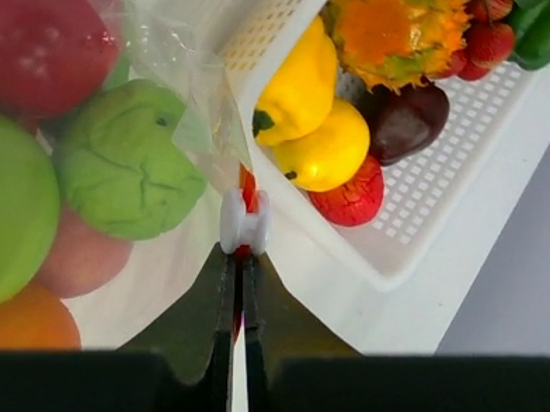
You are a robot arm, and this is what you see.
Which of the point at (385, 318) and the point at (312, 273) is at the front, depth-wise? Answer: The point at (312, 273).
The white slider seen at (244, 223) is how far from the point at (331, 210)? If it isn't there, say "missing". Answer: 32.6 centimetres.
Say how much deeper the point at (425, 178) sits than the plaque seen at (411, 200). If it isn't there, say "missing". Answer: missing
Find a red apple and give the pixel. If it isn't there, say "missing". Answer: (17, 25)
Which one is closer up, the point at (459, 87) or the point at (212, 11)? Answer: The point at (212, 11).
